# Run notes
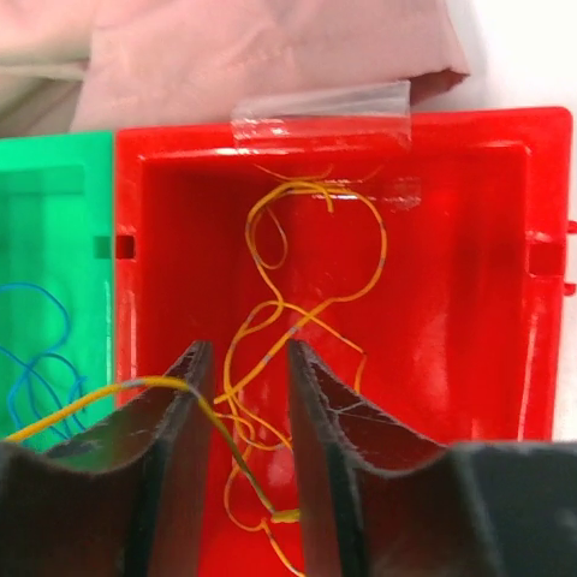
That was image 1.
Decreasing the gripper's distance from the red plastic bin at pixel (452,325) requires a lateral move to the right.
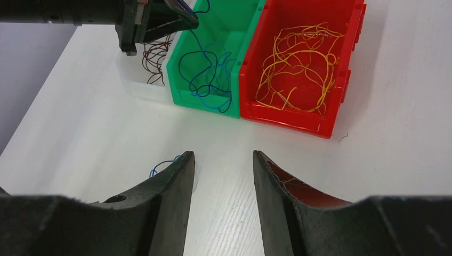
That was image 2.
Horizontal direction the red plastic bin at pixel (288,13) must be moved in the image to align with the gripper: left.
